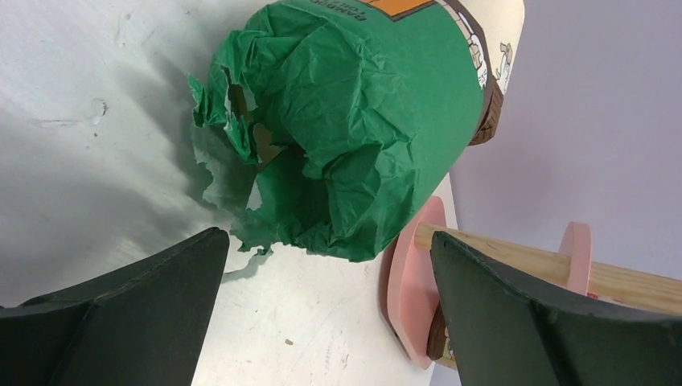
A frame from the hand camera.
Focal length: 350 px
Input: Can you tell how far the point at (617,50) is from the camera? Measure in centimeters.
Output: 33 centimeters
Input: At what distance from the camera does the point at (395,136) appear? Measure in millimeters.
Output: 129 millimeters
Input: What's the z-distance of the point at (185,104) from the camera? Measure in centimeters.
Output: 15 centimeters
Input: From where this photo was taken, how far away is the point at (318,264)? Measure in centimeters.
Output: 28 centimeters
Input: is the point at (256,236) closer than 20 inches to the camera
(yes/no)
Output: Yes
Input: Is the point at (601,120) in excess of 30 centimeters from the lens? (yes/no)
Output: Yes
